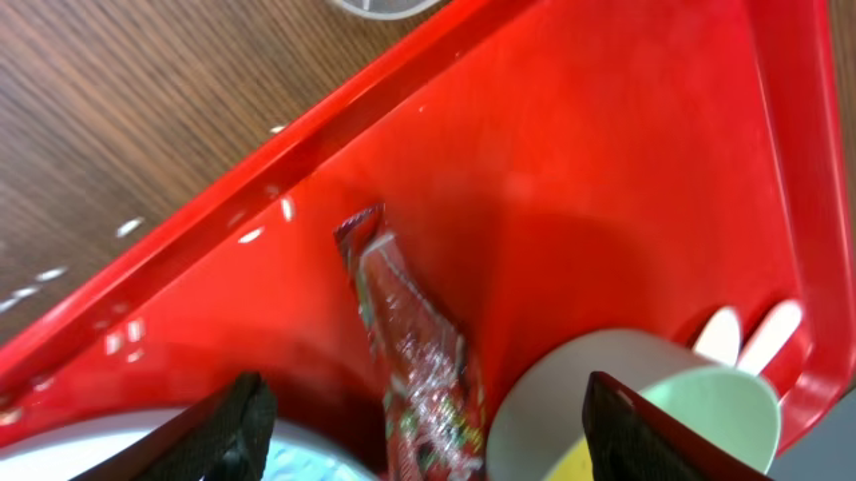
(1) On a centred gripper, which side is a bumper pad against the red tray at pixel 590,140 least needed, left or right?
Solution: left
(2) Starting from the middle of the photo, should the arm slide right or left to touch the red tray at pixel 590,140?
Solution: right
